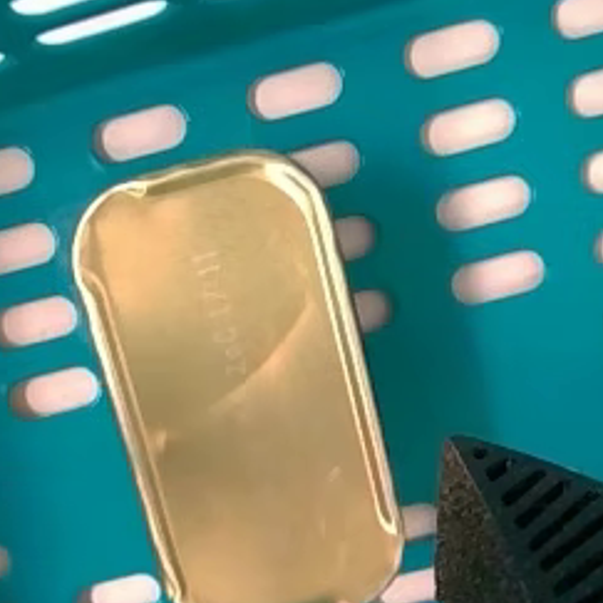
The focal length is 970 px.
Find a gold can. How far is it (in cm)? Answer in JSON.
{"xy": [209, 274], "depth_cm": 18.6}
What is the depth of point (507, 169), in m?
0.229
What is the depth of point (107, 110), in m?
0.226
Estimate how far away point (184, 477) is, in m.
0.195
